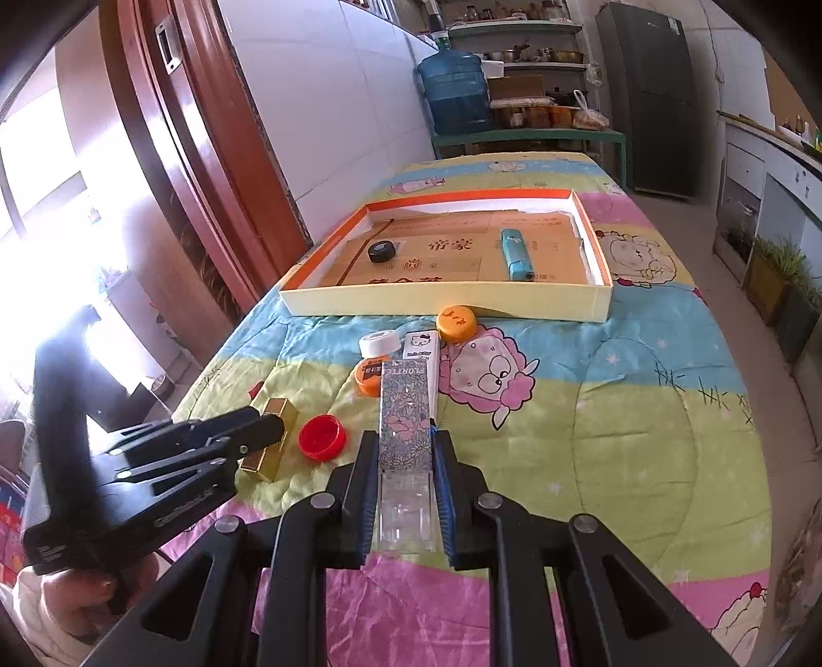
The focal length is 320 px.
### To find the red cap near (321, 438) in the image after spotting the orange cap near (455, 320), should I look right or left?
Left.

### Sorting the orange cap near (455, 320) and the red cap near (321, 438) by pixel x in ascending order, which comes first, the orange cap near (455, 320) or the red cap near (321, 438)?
The red cap.

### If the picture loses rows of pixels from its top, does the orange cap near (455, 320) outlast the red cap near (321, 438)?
No.

